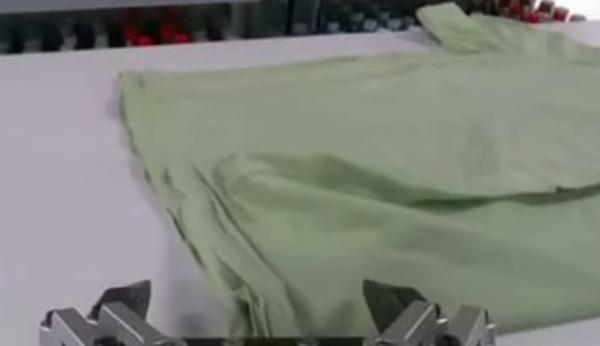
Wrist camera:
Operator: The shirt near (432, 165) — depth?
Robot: 37.6 centimeters
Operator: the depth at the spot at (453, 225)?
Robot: 31.2 centimeters
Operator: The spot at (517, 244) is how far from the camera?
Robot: 31.0 centimeters
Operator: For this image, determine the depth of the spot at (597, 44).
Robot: 64.4 centimeters
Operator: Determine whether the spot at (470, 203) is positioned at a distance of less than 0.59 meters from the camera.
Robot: yes
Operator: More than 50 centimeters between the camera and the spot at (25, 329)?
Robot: no
